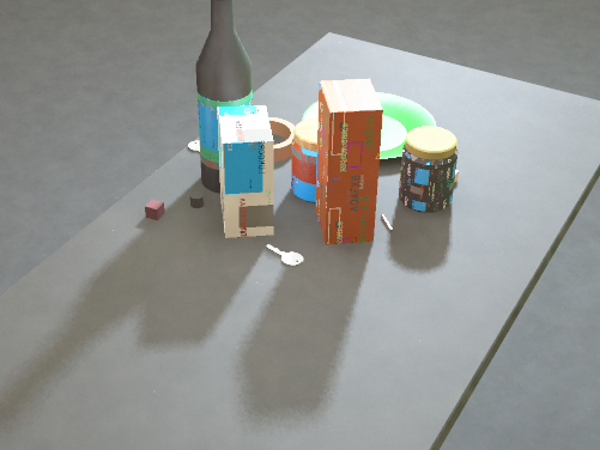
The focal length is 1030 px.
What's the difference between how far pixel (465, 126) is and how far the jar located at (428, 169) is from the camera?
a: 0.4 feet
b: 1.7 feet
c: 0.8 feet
c: 0.8 feet
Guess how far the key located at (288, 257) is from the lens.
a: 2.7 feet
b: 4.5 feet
b: 4.5 feet
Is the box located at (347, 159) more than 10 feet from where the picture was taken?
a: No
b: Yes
a: No
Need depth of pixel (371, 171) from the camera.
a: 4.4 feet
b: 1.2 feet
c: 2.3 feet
a: 4.4 feet
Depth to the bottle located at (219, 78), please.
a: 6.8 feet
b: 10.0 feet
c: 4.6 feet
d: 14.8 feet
c: 4.6 feet
